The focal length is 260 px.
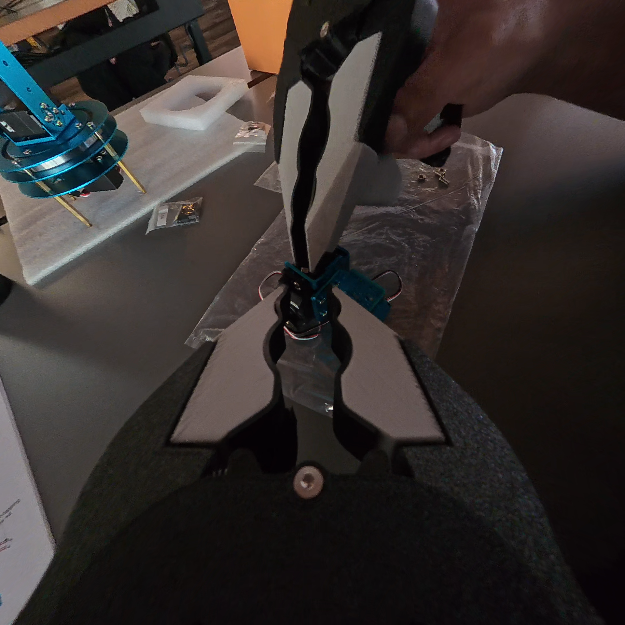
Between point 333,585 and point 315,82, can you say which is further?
point 315,82

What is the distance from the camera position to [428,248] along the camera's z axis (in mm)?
216

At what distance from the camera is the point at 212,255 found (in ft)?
0.827

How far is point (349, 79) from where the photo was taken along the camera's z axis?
0.382 feet

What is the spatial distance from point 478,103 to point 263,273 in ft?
0.630

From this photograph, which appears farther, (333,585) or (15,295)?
(15,295)

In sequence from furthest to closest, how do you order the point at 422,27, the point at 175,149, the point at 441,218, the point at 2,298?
the point at 175,149, the point at 2,298, the point at 441,218, the point at 422,27

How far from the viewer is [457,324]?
183mm

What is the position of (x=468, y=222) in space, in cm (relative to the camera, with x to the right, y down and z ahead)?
(13.2, -7.6, 22.2)

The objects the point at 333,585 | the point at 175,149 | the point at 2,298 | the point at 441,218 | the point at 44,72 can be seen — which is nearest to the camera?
the point at 333,585

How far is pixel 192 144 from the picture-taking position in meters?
0.348

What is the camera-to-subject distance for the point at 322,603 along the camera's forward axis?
0.125 feet

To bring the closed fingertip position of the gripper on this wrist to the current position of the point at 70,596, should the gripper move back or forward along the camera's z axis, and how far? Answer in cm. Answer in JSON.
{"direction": "back", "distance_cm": 11.4}

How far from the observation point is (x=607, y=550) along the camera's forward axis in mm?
121

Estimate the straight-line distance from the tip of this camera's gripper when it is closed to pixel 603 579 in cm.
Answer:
19.0

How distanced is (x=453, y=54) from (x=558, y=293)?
16.1 cm

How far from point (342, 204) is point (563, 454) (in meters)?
0.176

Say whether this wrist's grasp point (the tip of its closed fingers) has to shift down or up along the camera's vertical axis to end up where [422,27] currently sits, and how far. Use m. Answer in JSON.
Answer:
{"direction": "up", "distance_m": 0.093}

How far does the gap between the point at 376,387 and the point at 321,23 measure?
16.7 cm

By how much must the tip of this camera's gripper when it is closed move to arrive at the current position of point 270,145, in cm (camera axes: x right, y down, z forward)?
(-5.3, -19.3, 17.4)

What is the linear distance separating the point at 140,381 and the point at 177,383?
0.156m

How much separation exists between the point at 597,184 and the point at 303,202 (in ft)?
0.848

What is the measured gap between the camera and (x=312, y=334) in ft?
0.633

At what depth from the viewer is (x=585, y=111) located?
0.871 ft

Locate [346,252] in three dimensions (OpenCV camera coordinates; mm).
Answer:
(20, -35, 154)

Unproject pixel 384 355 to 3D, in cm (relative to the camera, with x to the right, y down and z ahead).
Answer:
(2.4, 1.4, 8.8)

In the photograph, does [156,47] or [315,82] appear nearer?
[315,82]
